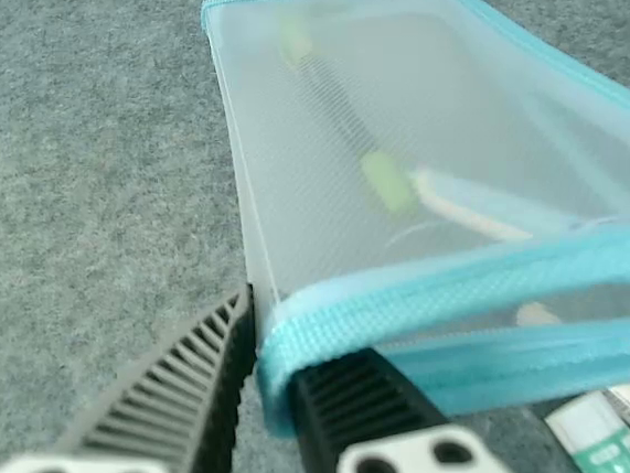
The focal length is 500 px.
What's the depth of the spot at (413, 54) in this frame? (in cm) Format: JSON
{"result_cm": 23.5}

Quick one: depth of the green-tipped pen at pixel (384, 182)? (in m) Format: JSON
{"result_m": 0.201}

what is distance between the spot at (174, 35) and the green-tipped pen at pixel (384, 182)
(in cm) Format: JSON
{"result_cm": 13.9}

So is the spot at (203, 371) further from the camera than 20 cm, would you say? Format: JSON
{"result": false}

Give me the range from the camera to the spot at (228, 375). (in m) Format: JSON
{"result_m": 0.098}

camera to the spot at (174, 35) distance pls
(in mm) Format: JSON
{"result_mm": 254}

